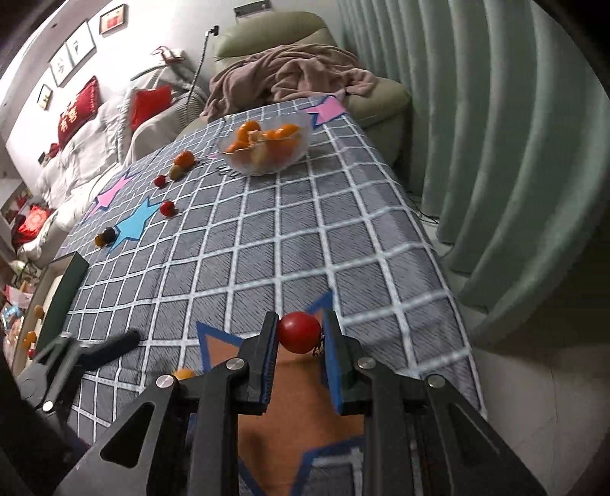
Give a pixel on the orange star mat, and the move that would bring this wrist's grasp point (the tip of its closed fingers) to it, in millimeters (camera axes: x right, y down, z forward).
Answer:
(301,412), offset (0, 50, -15)

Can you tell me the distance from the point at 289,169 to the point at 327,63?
818 mm

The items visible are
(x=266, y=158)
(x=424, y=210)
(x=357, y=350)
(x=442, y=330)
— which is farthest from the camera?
(x=424, y=210)

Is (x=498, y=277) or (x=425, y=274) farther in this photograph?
(x=498, y=277)

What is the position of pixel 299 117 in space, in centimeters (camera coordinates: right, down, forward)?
(0.0, -19.3, 27.4)

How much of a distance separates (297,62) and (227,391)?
97.9 cm

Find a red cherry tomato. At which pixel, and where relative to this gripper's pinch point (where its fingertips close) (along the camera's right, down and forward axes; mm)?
(299, 332), offset (-1, 0, -12)

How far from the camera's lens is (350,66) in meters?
0.73

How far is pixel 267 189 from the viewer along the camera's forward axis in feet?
0.84

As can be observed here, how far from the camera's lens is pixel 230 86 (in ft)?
2.34

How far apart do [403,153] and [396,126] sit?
142 mm

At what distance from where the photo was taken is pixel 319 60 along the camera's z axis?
67.7 cm

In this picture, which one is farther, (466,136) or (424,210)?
(424,210)

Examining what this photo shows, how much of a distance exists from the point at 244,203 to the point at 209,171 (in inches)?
5.35

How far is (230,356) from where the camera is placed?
145mm

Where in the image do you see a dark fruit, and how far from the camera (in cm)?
(109, 234), 28.7 cm

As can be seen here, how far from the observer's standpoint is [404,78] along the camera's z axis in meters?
0.65

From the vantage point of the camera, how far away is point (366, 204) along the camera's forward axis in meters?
0.20

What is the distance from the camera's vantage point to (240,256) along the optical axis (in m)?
0.20

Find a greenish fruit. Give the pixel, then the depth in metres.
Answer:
(175,172), 0.343 metres

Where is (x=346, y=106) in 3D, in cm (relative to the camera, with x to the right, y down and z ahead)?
(16.7, -54.1, 68.4)
